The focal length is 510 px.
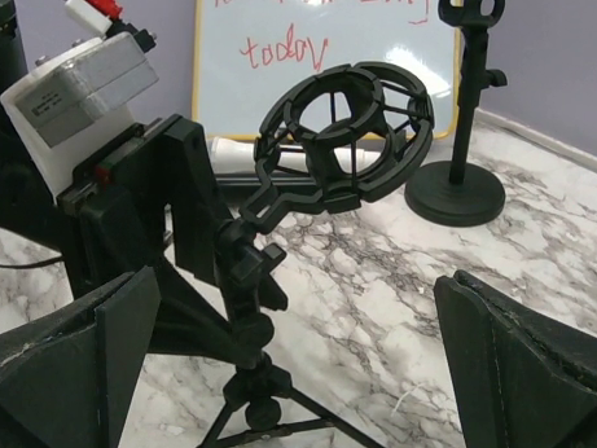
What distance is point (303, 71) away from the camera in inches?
25.96

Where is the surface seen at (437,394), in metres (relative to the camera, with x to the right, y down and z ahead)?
(0.107, 0.131, 0.387)

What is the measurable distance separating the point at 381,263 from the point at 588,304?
0.191 metres

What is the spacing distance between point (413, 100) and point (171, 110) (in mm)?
602

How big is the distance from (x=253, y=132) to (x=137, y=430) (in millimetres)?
404

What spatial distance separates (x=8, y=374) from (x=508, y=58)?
28.91 inches

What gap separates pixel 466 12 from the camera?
441mm

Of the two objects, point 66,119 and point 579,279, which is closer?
point 66,119

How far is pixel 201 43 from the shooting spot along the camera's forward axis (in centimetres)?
69.2

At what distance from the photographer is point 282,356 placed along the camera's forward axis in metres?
0.426

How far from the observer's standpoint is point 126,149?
19.8cm

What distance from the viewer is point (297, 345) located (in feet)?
1.426

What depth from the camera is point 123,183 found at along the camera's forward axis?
197 millimetres

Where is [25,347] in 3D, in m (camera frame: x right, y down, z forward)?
(-0.049, 0.022, 0.092)

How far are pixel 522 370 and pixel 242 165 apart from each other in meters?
0.549

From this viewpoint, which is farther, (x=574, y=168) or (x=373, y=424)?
(x=574, y=168)

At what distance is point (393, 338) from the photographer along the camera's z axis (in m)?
0.432

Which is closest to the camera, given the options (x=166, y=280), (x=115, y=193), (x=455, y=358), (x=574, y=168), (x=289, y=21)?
(x=455, y=358)

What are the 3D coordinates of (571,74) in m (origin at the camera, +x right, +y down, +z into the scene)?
(0.342, -0.188, 0.617)

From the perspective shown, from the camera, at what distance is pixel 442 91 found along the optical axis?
2.028 feet

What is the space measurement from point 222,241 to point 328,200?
0.177 feet

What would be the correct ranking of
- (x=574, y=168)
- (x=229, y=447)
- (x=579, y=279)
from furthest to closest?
(x=574, y=168)
(x=579, y=279)
(x=229, y=447)

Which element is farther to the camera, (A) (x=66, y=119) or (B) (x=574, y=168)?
(B) (x=574, y=168)
